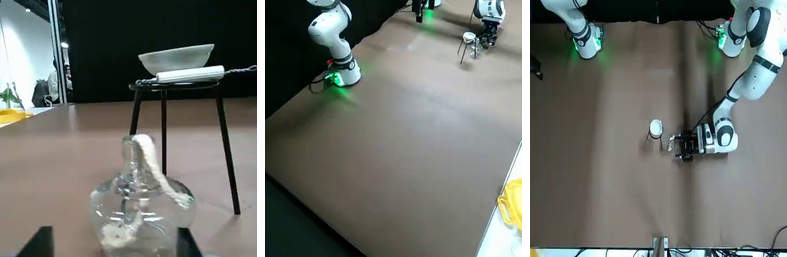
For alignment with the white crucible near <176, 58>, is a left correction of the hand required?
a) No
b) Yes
a
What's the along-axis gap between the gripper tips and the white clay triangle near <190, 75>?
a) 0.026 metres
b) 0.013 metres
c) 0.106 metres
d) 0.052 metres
d
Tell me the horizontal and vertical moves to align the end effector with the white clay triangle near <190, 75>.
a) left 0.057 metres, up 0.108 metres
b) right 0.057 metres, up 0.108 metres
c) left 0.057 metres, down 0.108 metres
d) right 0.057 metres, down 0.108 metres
b
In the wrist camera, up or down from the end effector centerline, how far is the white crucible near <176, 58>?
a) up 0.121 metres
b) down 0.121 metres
a
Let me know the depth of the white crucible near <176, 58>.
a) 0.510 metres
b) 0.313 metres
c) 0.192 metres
c
